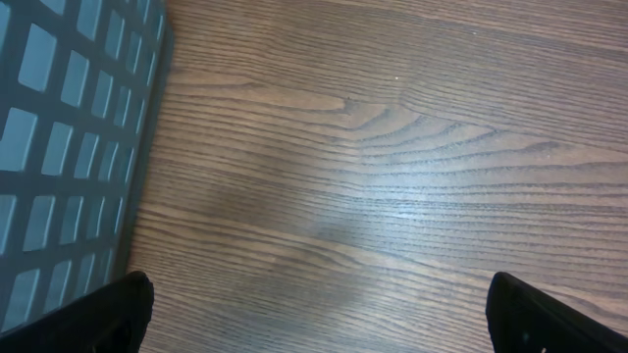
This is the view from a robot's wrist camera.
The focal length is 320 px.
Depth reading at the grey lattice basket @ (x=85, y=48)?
6.4 in from the camera.
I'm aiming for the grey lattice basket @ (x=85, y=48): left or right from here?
Easy: left.
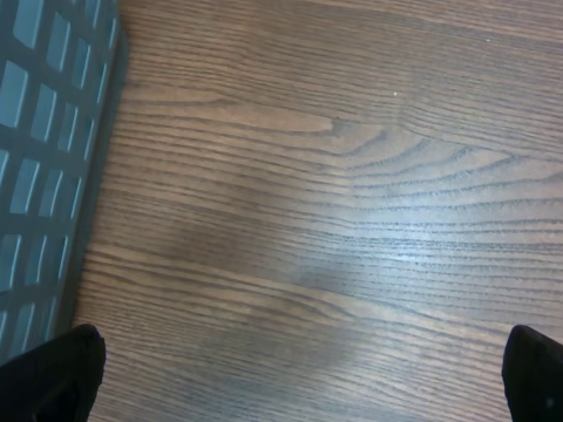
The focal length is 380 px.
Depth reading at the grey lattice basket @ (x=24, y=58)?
6.4 in from the camera.
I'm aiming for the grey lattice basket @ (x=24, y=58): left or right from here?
Easy: left.
